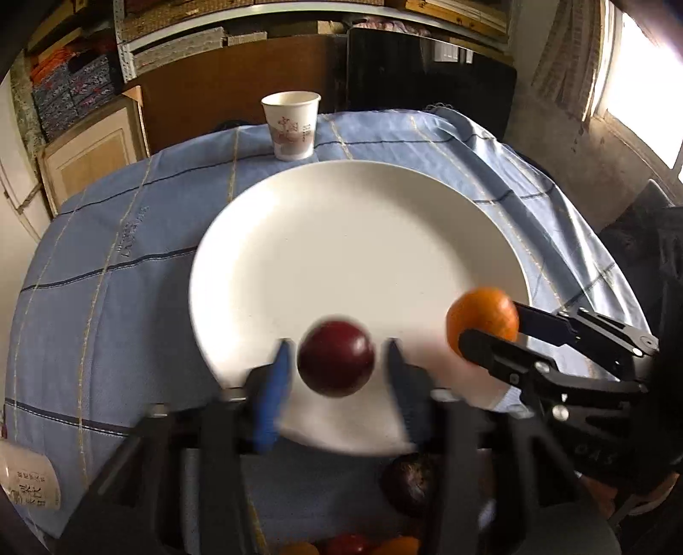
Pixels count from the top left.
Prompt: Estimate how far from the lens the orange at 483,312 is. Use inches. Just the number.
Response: 5.3

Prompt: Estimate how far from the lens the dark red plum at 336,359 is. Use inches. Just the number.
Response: 4.4

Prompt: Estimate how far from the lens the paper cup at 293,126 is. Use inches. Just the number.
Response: 10.9

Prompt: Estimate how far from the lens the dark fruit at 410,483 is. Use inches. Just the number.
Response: 4.3

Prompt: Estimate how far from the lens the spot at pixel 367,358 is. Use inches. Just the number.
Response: 4.6

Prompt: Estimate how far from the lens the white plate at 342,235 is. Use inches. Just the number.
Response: 9.2

